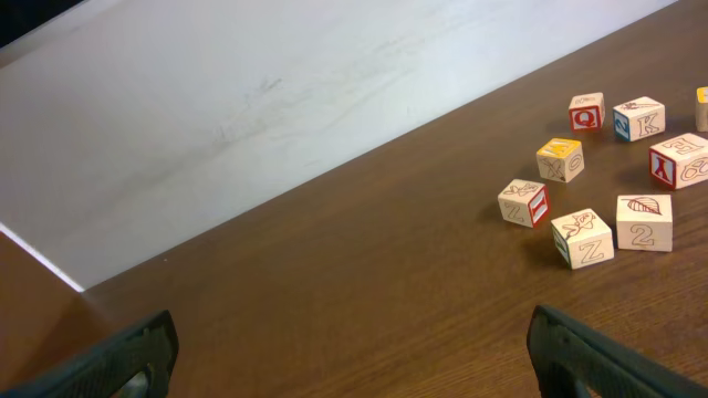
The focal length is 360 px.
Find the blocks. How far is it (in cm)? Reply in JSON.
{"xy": [583, 237], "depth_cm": 26.1}
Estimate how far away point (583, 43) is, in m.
0.60
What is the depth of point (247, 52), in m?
0.55
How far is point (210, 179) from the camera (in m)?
0.63
